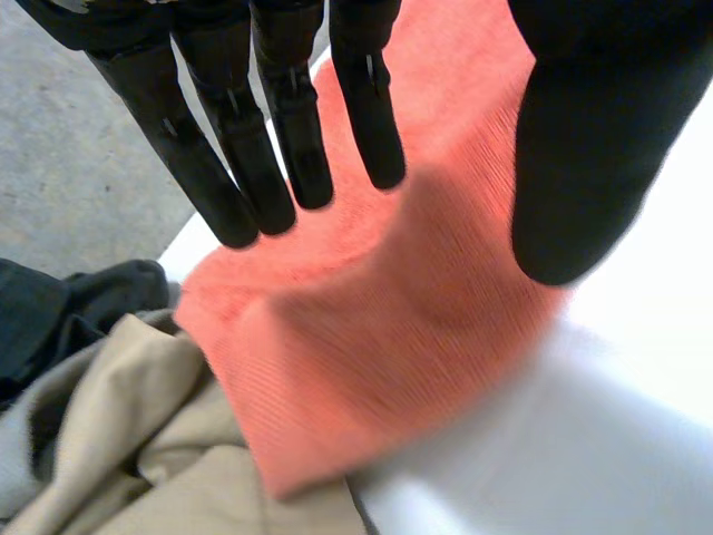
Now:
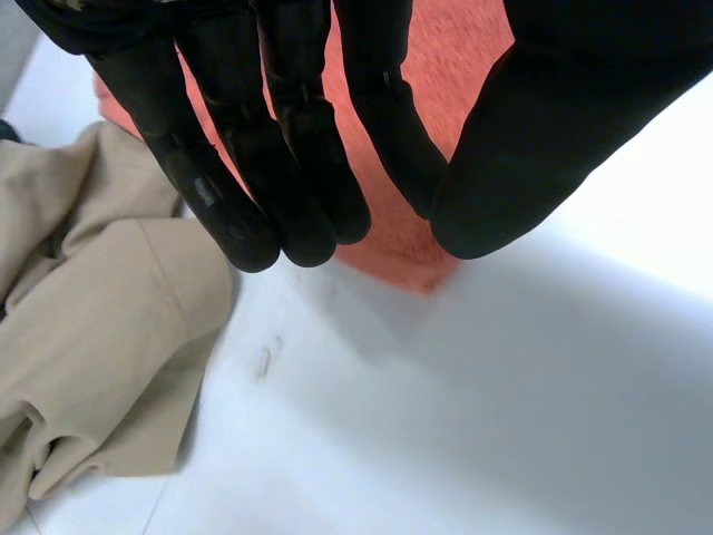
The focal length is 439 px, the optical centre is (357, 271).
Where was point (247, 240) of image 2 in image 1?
moved
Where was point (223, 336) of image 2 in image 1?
out of view
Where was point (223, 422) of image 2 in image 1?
out of view
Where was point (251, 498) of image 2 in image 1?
out of view
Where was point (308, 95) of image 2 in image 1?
moved
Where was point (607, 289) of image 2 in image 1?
out of view
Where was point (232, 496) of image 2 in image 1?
out of view
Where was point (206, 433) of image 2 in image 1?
out of view
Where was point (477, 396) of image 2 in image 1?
out of view
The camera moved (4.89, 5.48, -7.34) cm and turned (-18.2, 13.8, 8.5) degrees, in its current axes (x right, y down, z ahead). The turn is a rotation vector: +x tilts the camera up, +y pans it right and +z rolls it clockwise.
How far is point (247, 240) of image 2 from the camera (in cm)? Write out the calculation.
Match in image 1: it moved, so can't triangulate
Estimated depth ≈ 11.4 cm
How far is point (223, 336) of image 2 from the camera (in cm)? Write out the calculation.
Match in image 1: out of view, so can't triangulate
Estimated depth ≈ 24.3 cm
